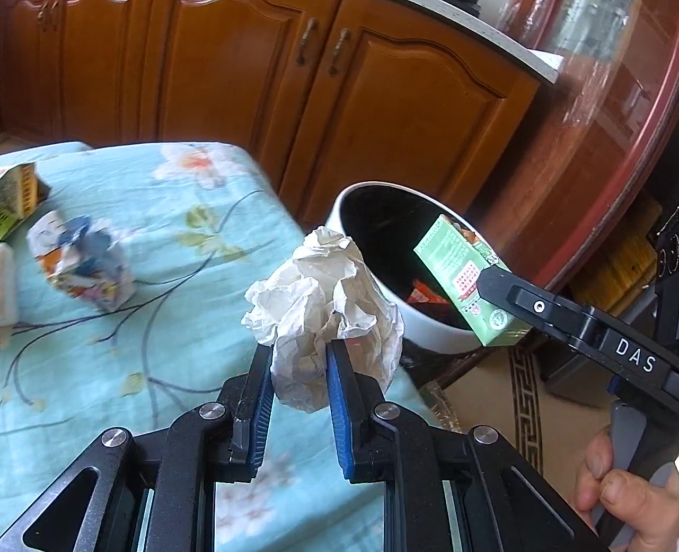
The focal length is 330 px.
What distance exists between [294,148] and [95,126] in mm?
672

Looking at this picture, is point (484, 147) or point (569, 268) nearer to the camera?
point (569, 268)

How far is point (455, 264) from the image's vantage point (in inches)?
7.44

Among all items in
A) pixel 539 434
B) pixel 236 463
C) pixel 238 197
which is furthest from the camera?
pixel 539 434

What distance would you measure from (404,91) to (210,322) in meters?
0.63

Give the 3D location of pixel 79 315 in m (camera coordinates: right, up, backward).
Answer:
(-0.163, -0.027, -0.158)

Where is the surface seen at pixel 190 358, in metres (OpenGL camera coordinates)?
(-0.086, -0.049, -0.173)

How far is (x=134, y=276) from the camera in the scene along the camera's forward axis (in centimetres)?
19.4

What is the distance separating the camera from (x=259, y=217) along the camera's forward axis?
273 mm

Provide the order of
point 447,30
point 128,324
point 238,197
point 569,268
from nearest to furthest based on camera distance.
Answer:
point 128,324
point 238,197
point 569,268
point 447,30

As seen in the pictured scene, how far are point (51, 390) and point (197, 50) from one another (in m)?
0.77

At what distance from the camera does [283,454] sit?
6.15 inches

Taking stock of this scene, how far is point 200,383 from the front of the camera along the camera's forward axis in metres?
0.17

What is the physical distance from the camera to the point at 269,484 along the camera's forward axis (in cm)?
14.2

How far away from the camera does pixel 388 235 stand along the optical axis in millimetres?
405

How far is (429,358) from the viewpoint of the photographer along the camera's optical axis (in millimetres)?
248

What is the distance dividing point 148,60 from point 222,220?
28.17 inches

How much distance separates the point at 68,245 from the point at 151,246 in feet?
0.32

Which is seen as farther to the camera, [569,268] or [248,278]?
[569,268]

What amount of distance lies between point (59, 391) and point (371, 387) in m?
0.17

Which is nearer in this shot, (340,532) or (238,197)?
(340,532)

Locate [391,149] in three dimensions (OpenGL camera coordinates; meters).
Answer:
(0.123, 0.283, -0.698)

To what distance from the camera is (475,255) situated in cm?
17.9
